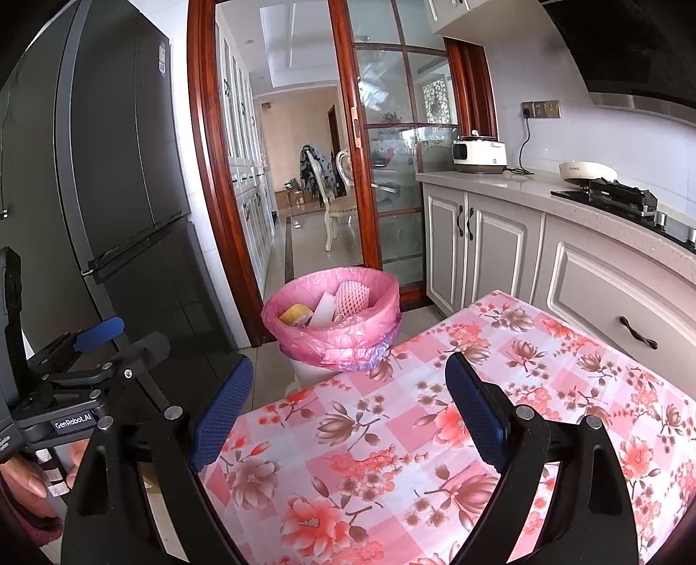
Guess how far the spot at (285, 140) is from the lens.
Answer:
16.0 ft.
camera to the spot at (199, 350) distance pls
Answer:
3.1 ft.
How far does the camera sit from the spot at (442, 154)?
Answer:
4.5 ft.
How far is the spot at (413, 221) from me, looking through this camera?
Answer:
5.0 ft.
What depth would a depth sensor at the camera report for the spot at (330, 146)?
Answer:
17.2 ft.
Where along the depth axis is the spot at (218, 181), counting from the camera?
Answer:
3.7 ft.
